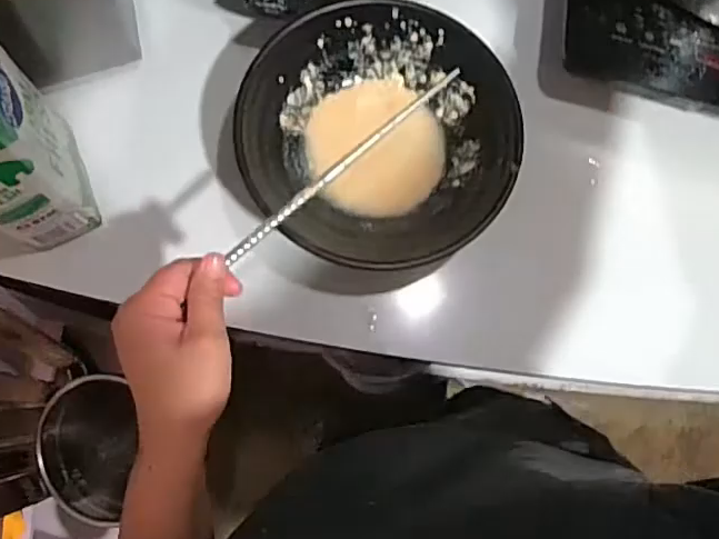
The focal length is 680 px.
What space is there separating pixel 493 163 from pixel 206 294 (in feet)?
0.726

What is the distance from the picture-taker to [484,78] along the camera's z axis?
47.1cm

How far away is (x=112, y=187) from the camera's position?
0.500 metres

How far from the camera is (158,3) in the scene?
0.518 metres

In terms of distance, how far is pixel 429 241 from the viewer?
0.460m

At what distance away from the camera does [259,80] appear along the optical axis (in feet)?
1.457

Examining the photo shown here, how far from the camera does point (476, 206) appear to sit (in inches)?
17.95

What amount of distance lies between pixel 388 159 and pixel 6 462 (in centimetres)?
39.9

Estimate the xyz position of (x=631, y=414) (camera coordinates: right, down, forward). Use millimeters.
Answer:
(560, 313, 1319)

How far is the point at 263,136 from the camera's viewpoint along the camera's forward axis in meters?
0.450

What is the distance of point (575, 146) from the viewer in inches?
21.46

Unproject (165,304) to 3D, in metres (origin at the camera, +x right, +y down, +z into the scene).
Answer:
(-0.106, 0.021, 0.364)

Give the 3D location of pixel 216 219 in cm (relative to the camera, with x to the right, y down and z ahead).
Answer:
(-10.7, -3.6, 50.1)

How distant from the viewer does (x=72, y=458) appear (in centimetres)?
59.0
